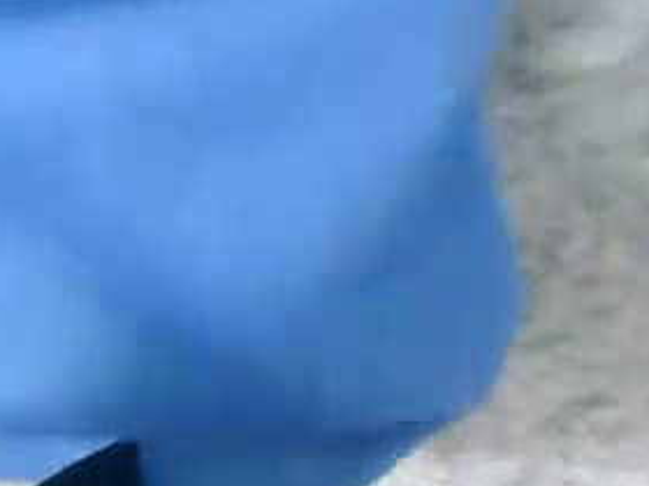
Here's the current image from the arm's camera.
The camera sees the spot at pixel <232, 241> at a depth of 9.1 centimetres.
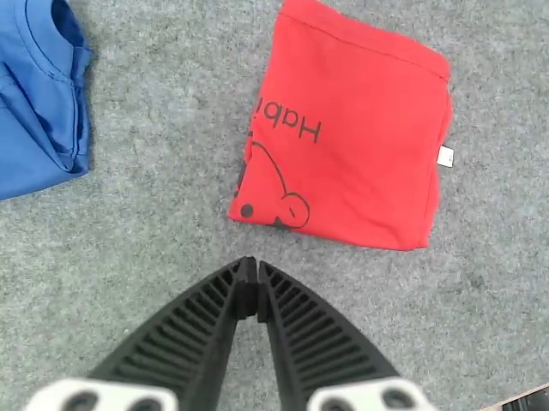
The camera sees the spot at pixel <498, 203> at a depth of 34.0 centimetres.
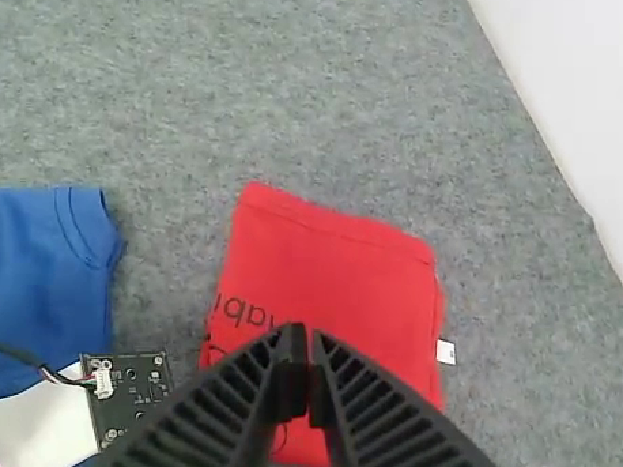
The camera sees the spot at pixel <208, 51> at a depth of 49.1 centimetres.
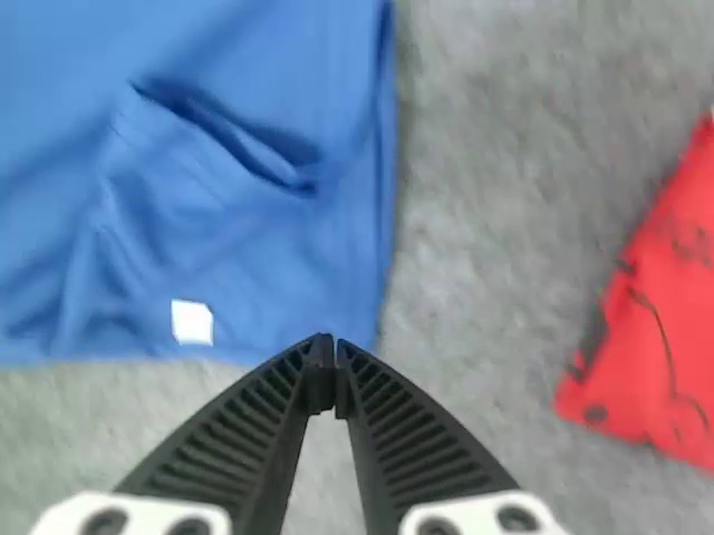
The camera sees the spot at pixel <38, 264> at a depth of 21.1 centimetres.
